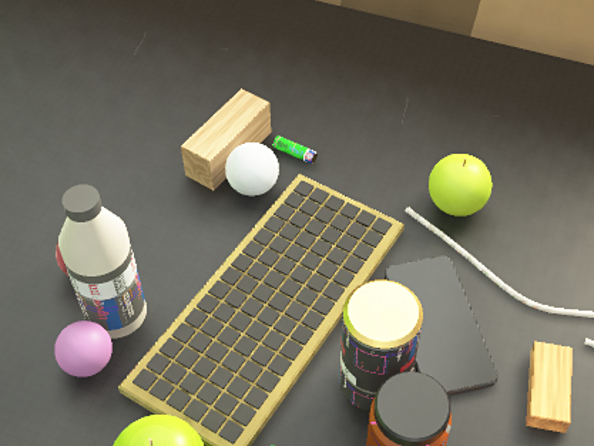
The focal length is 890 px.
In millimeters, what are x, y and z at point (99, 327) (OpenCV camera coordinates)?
(-179, 94, 821)

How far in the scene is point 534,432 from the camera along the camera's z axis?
793 millimetres

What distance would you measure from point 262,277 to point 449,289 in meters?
0.18

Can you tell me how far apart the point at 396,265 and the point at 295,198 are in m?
0.13

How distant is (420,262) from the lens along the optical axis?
0.90 metres

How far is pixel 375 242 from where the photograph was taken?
90.4 centimetres

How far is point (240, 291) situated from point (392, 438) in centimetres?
24.1

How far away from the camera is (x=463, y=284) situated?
35.11 inches

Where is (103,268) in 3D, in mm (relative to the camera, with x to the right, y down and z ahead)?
(-165, 39, 773)

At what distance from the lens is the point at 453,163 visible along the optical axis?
2.993 feet

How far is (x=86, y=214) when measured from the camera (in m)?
0.73

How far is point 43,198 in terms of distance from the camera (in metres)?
0.97

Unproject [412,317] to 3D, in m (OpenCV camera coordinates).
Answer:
(0.094, 0.077, 0.727)

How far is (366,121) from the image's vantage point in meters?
1.03

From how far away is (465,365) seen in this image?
0.83 m
